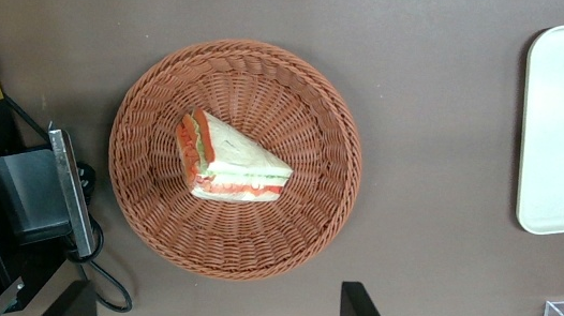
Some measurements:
Operator: Which would use up less space in a suitcase: the woven basket @ (251,84) or the sandwich? Answer in JSON.
Robot: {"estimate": "the sandwich"}
Operator: With the woven basket @ (251,84) in the right hand and the sandwich in the left, each pinched across its width, which hand has the larger gap between its fingers, right arm or left arm? Answer in JSON.
Robot: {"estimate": "right arm"}
